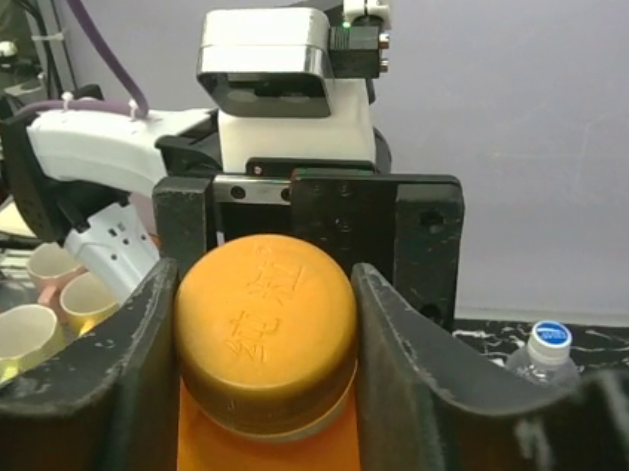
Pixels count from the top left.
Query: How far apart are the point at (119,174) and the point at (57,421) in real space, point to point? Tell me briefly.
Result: I'd say 38.2 centimetres.
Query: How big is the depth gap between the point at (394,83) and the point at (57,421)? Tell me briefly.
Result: Around 62.4 centimetres, I think.
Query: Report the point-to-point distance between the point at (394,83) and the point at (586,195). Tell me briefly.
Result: Approximately 28.2 centimetres.
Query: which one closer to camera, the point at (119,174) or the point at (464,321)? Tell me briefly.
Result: Going with the point at (119,174).
